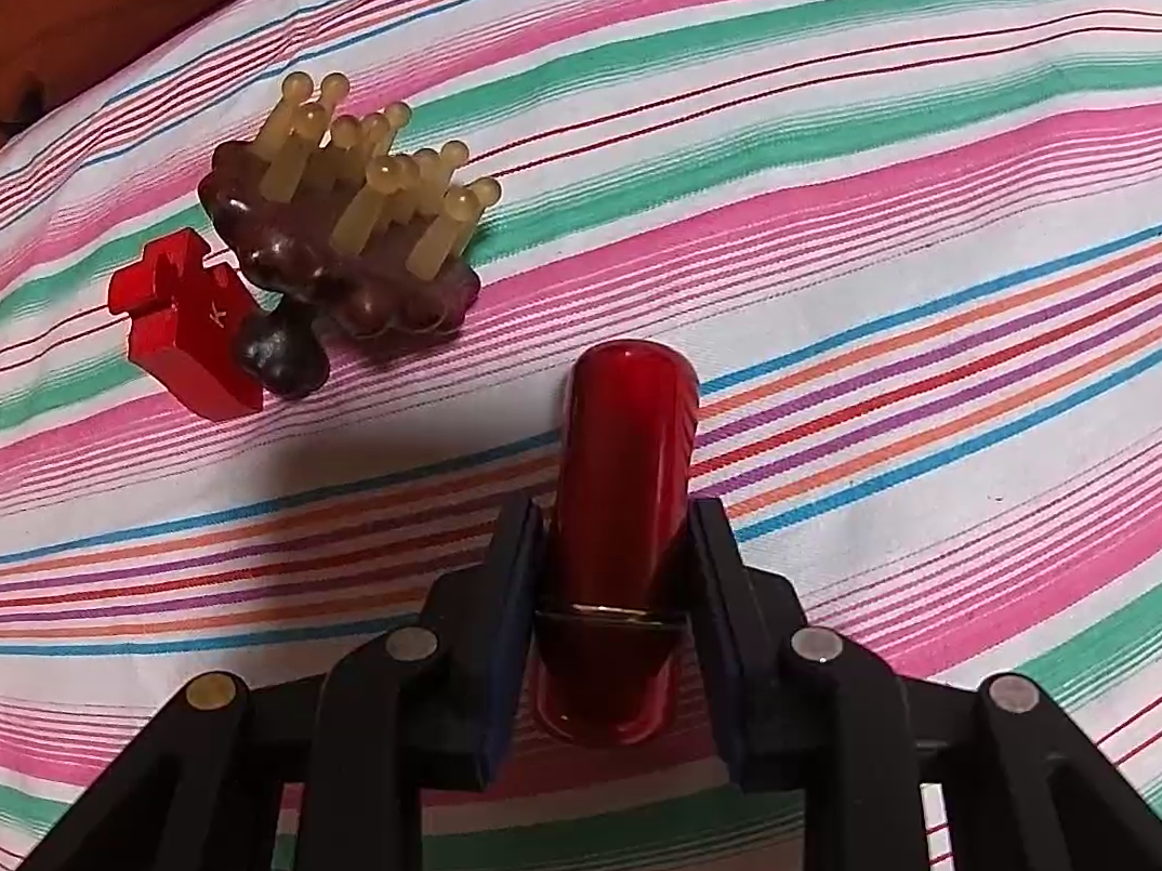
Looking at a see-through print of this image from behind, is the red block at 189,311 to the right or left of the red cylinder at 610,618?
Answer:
right
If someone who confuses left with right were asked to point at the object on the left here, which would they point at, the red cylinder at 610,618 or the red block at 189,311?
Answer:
the red cylinder
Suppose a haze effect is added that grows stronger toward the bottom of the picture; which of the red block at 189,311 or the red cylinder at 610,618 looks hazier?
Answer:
the red cylinder
